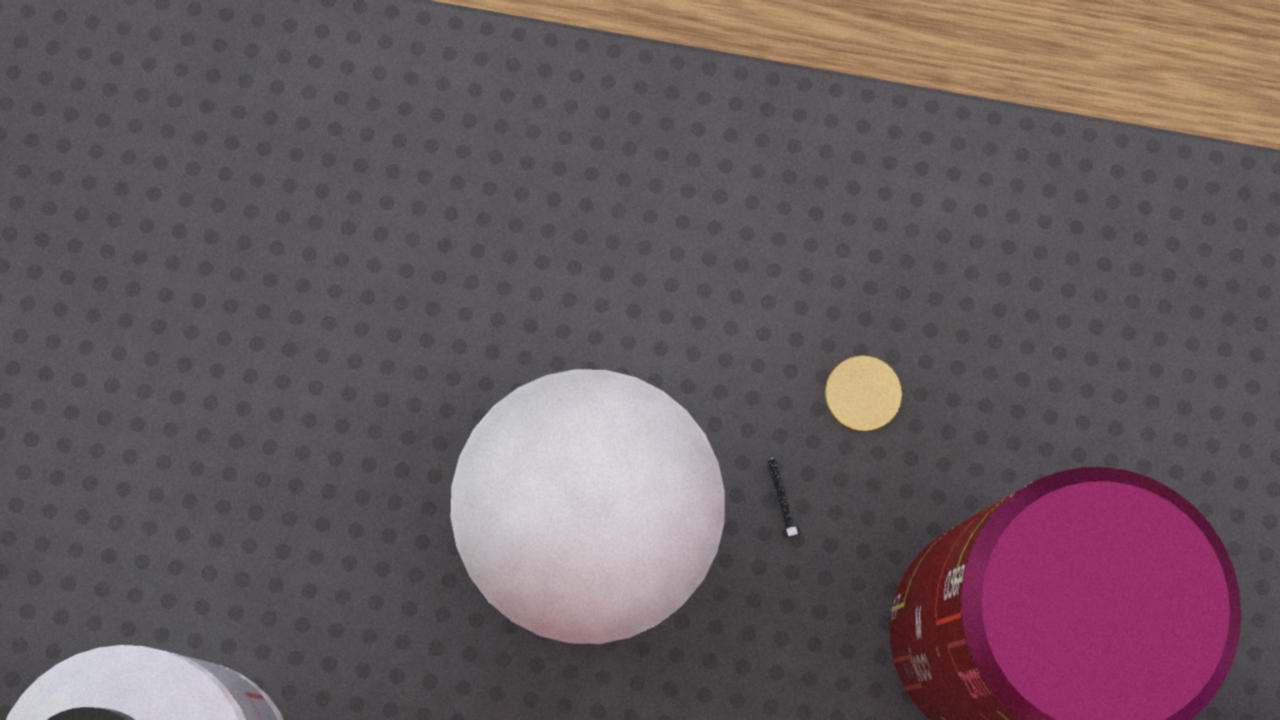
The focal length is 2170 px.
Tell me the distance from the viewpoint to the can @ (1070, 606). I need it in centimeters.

50.4

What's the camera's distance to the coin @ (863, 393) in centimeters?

63.3

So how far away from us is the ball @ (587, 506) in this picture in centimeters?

55.2

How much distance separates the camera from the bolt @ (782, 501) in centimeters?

62.5

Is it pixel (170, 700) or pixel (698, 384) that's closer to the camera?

pixel (170, 700)

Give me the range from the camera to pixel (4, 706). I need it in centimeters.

61.1

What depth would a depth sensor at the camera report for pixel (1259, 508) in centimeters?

63.3

